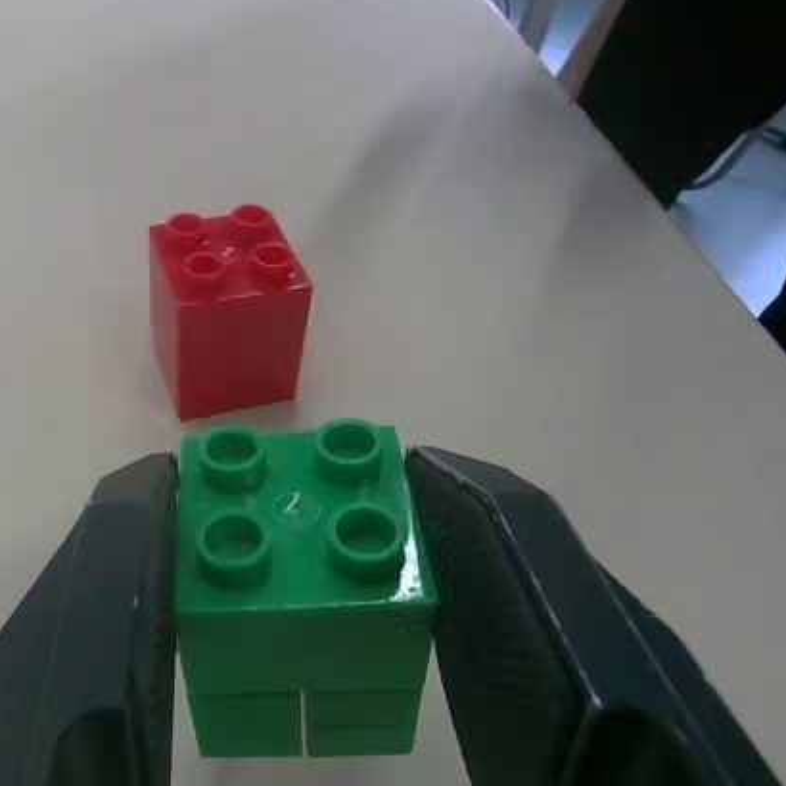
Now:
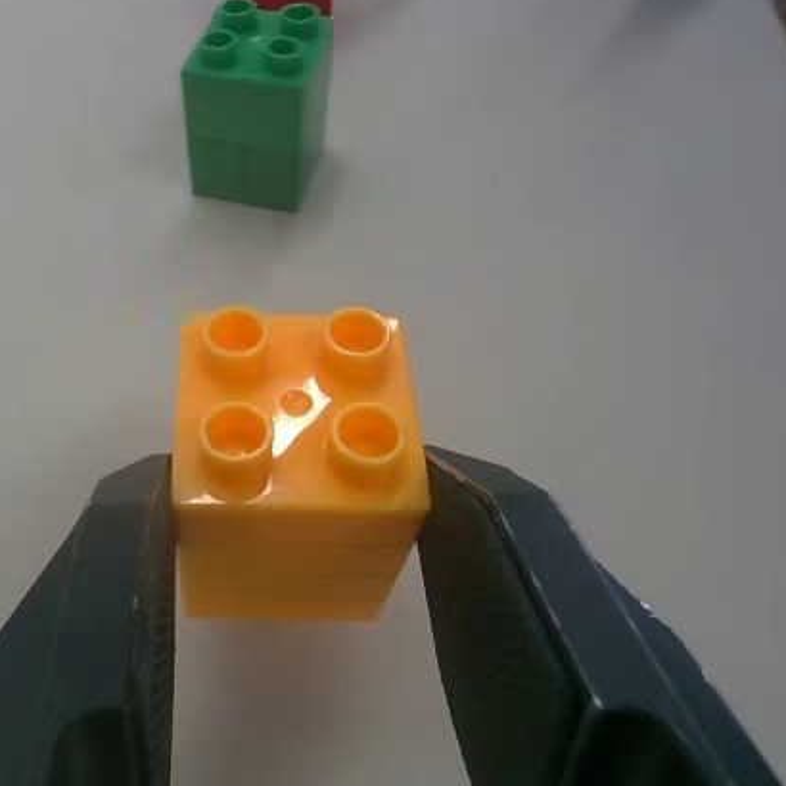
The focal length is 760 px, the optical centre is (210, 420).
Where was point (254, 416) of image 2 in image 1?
moved
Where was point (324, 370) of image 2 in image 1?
moved
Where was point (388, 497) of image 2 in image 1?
moved
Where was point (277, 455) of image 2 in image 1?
moved
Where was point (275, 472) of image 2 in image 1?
moved
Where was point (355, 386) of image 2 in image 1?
moved
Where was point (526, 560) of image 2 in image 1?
on the gripper
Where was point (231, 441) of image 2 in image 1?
moved
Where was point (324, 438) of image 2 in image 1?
moved
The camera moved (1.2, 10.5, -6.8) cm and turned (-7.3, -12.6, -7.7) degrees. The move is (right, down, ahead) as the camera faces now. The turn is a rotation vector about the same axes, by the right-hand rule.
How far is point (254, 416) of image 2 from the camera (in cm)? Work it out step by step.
Match in image 1: it moved, so can't triangulate
Estimated depth ≈ 9.3 cm
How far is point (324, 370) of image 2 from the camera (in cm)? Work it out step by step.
Match in image 1: it moved, so can't triangulate
Estimated depth ≈ 10.1 cm
